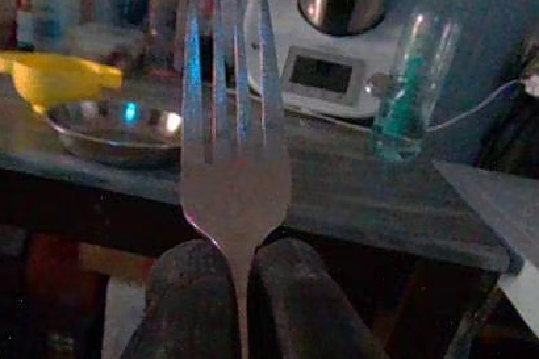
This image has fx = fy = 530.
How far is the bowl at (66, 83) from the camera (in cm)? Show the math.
Physical size ≈ 11.5 cm
Edges: (14, 82), (120, 86)
Size in pixels = √((120 - 14)² + (86 - 82)²) = 106 px
Distance from the camera = focal length · physical size / size in pixels = 530 · 11.5 / 106 = 57.5 cm
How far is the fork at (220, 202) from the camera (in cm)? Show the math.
Physical size ≈ 2.2 cm
Edges: (182, 202), (288, 202)
Size in pixels = 288 - 182 = 106 px
Distance from the camera = focal length · physical size / size in pixels = 530 · 2.2 / 106 = 11.0 cm
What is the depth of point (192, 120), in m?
0.121
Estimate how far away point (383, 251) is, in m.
0.470
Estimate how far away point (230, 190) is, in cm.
10.9
